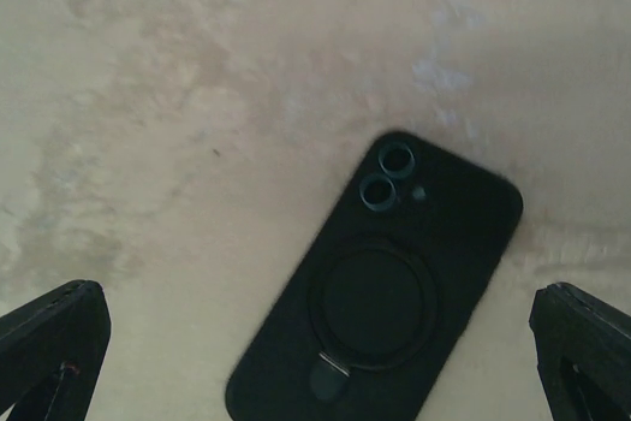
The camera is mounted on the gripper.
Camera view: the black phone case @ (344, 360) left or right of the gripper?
The black phone case @ (344, 360)? right.
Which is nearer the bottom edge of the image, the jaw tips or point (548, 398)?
Point (548, 398) is closer to the bottom edge than the jaw tips.
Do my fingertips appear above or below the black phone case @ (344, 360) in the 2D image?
In the 2D image, the fingertips are above the black phone case @ (344, 360).
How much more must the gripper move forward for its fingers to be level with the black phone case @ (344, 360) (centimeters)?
Around 6.6cm forward.
